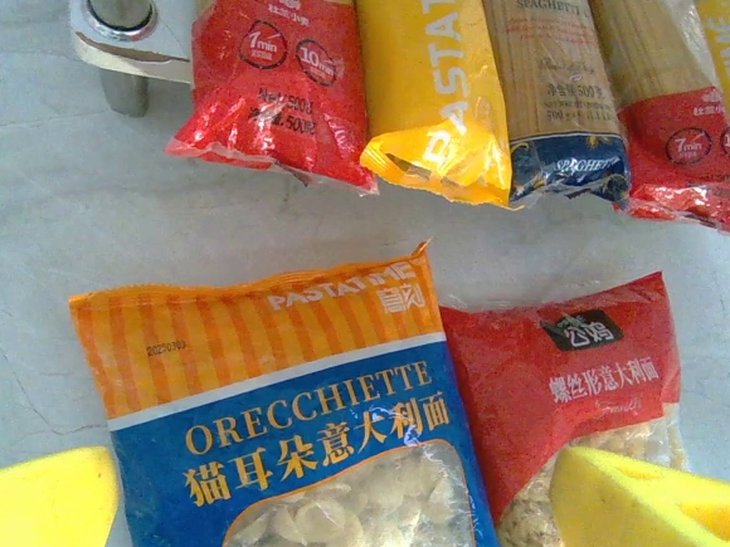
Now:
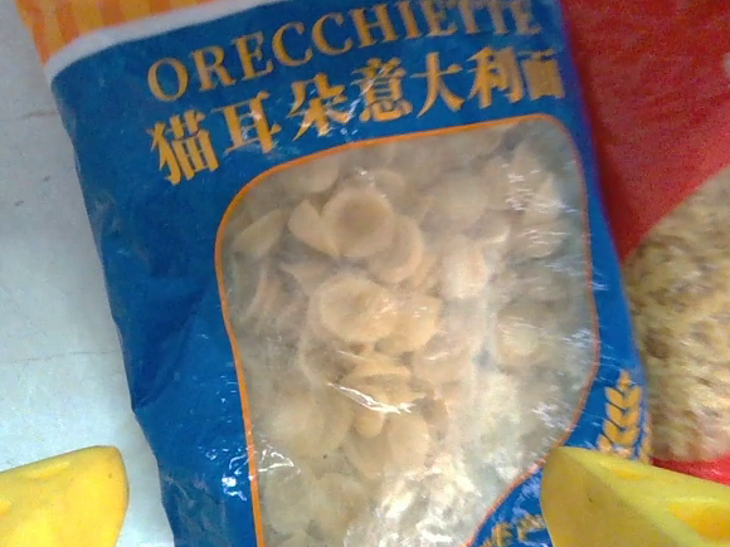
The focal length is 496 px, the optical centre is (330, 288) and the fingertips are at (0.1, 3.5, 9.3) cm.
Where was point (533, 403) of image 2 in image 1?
out of view
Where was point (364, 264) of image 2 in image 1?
[323, 546]
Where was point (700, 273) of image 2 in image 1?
[549, 526]
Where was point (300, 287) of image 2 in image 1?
out of view
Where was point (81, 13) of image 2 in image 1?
[143, 395]
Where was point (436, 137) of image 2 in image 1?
[369, 461]
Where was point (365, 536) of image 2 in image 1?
out of view
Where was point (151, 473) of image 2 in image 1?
out of view
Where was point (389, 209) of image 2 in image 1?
[340, 510]
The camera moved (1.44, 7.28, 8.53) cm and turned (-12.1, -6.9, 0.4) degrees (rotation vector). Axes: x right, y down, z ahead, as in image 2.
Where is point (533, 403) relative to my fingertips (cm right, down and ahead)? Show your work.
Same point in image 1: out of view, so can't triangulate
Estimated depth ≈ 15.8 cm
Right of the camera = (x - centre x) · depth / focal length = (533 - 330) · 15.8 / 496 = 6.5 cm
Down from the camera = (y - centre y) · depth / focal length = (403 - 288) · 15.8 / 496 = 3.7 cm
From the fingertips = (right, down, depth) - fingertips = (6.5, 3.7, 15.8) - (0.1, 3.5, 9.3) = (6.4, 0.2, 6.5) cm
Would closing now pinch that exact spot? no
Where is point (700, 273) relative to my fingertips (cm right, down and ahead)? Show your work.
Same point in image 1: (549, 526)
Lens distortion: small
Without the rotation = (549, 526) rotated by (12.1, 6.9, -0.4) degrees = (606, 416)
Shift in y = 416 - 273 = 143 px
Pixels from centre = 416 - 288 = 128 px
Depth = (focal length · move down - pixels from centre · move ahead) / shift = (496 · 7.28 - 128 · 8.53) / 143 = (3610.88 - 1091.84) / 143 = 2519.04 / 143 = 17.6 cm
Right of the camera ≈ 13.3 cm
Down from the camera ≈ -0.5 cm
From the fingertips = (right, down, depth) - fingertips = (13.3, -0.5, 17.6) - (0.1, 3.5, 9.3) = (13.2, -4.0, 8.3) cm
Would closing now pinch that exact spot? no
